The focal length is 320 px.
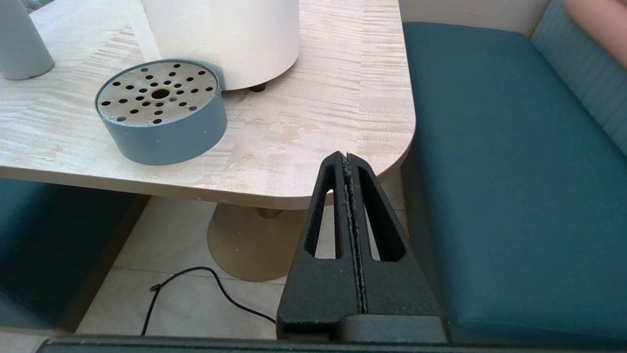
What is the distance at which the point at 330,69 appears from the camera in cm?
45.1

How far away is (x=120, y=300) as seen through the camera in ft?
3.073

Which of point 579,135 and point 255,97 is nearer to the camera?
point 255,97

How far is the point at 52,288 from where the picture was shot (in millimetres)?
764

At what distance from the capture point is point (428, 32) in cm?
123.9

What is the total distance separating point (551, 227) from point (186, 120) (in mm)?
705

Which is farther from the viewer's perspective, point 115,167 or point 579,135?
point 579,135

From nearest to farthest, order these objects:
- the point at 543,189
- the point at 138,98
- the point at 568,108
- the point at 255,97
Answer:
the point at 138,98 → the point at 255,97 → the point at 543,189 → the point at 568,108

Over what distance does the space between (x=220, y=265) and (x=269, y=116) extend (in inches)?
30.61

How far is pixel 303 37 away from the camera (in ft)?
1.688

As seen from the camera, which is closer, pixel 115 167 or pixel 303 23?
pixel 115 167

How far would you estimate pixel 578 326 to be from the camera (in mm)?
516

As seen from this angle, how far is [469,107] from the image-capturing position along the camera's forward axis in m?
0.906

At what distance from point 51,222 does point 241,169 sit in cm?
69.5

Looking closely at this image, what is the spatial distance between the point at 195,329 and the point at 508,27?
165.3 cm

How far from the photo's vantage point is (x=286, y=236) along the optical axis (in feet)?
3.606

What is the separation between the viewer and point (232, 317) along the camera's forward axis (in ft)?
3.001

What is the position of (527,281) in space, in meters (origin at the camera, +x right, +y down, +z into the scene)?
(0.379, 0.185, 0.554)

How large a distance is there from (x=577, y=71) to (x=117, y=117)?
1.360 m

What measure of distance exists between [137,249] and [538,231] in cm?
112.9

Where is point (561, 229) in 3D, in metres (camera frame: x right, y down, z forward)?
(0.499, 0.104, 0.629)

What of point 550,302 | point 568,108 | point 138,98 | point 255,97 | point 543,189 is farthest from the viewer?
point 568,108

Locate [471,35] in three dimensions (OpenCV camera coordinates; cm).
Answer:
(61.6, -55.8, 122.6)
